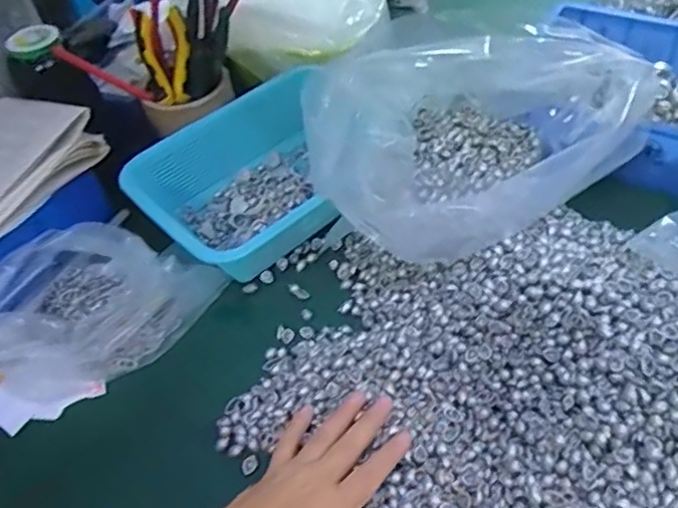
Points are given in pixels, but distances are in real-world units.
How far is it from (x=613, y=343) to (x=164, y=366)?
0.385 metres

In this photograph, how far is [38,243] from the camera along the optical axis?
0.583m

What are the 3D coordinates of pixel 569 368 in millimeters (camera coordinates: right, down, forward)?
(176, 88, 443)

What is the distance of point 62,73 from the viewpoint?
2.269 feet

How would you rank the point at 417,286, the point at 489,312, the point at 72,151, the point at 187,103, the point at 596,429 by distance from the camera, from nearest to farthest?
the point at 596,429 → the point at 489,312 → the point at 417,286 → the point at 72,151 → the point at 187,103

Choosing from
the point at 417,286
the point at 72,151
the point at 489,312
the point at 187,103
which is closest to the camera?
the point at 489,312

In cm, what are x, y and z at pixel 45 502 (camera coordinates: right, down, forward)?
(-24.0, 20.4, 50.9)

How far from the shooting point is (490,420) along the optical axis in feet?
1.503

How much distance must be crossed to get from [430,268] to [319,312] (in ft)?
0.382

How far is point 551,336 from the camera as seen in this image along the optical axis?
0.455 m

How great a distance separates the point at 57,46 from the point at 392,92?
1.194ft

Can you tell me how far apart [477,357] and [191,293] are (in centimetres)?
28.2

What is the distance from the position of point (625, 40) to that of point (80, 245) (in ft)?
2.124

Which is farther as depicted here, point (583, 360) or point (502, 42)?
point (502, 42)

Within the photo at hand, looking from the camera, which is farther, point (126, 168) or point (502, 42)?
point (126, 168)

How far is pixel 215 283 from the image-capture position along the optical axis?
1.965 feet

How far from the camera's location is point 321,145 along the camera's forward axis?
46.2 centimetres

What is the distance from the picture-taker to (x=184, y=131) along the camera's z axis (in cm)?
67.5

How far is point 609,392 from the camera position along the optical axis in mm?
425

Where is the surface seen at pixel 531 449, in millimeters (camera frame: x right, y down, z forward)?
(141, 143, 427)

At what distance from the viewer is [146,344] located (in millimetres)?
561

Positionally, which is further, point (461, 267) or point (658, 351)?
point (461, 267)

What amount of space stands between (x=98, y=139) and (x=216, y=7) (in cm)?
19.9
